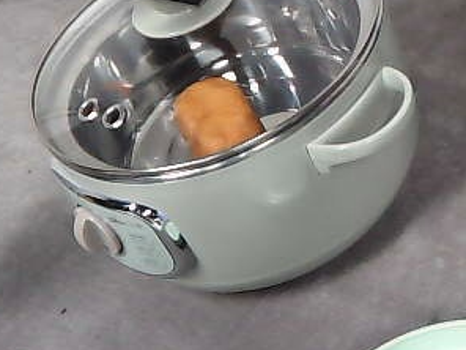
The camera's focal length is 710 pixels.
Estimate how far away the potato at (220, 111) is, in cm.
48.9
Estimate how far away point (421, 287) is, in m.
0.458
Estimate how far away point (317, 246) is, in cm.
44.6
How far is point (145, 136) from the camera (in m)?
0.532
